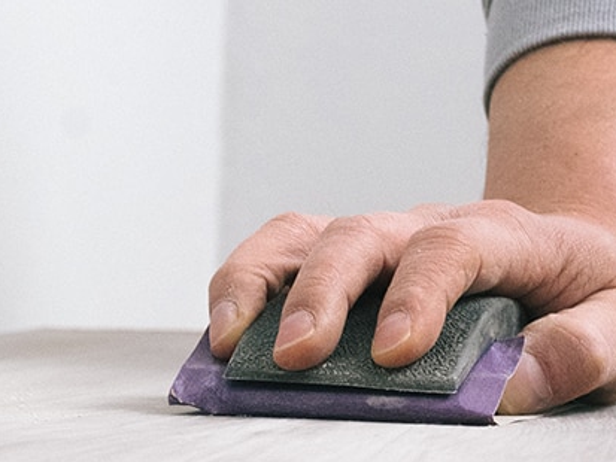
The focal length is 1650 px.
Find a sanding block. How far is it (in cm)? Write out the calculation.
Location: (363, 380)
Endpoints: (172, 386), (518, 359)
Size in pixels = sqrt((518 - 172)^2 + (386 - 359)^2) = 347 px
Physical size: about 11.5 cm
Depth = focal length * physical size / size in pixels = 1650 * 11.5 / 347 = 54.7 cm
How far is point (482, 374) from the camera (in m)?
0.54
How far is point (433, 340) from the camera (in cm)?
54.0
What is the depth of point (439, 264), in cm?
55.8
